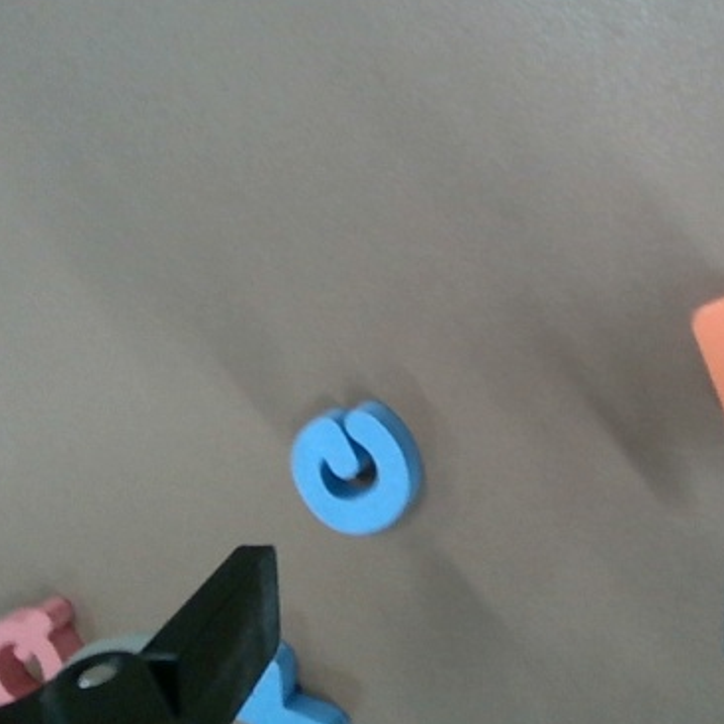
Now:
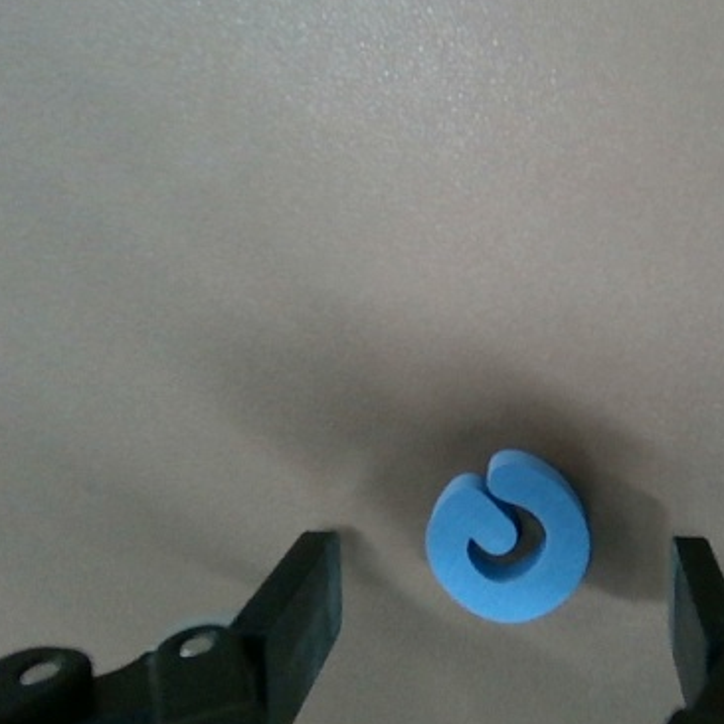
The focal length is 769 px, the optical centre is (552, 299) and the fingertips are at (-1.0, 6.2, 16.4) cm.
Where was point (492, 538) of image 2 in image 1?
[341, 464]
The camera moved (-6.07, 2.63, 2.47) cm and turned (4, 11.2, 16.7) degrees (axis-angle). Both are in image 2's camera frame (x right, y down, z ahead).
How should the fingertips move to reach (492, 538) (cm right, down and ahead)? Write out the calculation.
Match in image 1: (341, 464)
Lens distortion: small
Corrected for the turn = (341, 464) rotated by (-4, -11.2, -16.7) degrees = (236, 617)
Shift in x = 236 - 492 = -256 px
Pixels from centre = 236 - 552 = -316 px
Depth = (focal length × move right - pixels from centre × move ahead) / shift = (769 × (-6.07) - (-316) × 2.47) / (-256) = (-4667.83 - (-780.52)) / (-256) = -3887.31 / (-256) = 15.2 cm
Right of the camera = (x - centre x) × depth / focal length = (492 - 552) × 15.2 / 769 = -1.2 cm
Down from the camera = (y - centre y) × depth / focal length = (538 - 299) × 15.2 / 769 = 4.7 cm
Offset = (right, down, depth) - fingertips = (-1.2, 4.7, 15.2) - (-1.0, 6.2, 16.4) = (-0.2, -1.5, -1.2) cm
Between the fingers? maybe
